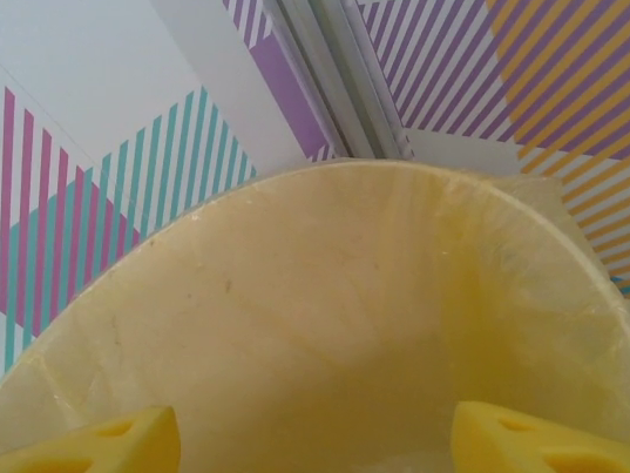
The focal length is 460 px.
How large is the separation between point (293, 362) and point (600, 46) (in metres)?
0.209

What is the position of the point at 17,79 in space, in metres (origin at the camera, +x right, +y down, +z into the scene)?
(-0.151, -0.079, 0.231)

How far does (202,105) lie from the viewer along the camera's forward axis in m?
0.290

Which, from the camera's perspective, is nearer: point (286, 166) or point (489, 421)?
point (489, 421)

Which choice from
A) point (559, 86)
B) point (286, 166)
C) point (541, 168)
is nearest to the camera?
point (559, 86)

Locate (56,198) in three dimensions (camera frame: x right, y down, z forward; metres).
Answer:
(-0.146, -0.021, 0.258)

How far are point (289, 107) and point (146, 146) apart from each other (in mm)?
103

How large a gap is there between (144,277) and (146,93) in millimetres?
108

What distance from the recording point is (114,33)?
0.250m

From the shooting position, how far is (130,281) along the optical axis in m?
0.241

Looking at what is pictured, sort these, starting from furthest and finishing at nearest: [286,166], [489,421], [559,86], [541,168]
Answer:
1. [286,166]
2. [541,168]
3. [559,86]
4. [489,421]

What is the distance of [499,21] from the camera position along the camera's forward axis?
22.1 cm

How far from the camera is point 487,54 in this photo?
0.238 meters

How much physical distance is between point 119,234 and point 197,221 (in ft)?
0.232

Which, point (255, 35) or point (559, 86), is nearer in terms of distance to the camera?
point (559, 86)

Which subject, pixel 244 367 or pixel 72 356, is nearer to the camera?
pixel 72 356

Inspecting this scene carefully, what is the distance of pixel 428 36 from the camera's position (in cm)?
25.8

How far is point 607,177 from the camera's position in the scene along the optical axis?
0.764 feet

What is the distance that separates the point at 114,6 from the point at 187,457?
25.4 centimetres

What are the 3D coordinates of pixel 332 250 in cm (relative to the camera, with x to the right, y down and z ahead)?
(0.9, 0.8, 24.3)

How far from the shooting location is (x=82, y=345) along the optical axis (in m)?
0.225

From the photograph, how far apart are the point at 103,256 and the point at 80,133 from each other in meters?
0.075

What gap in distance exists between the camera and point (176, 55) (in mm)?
272
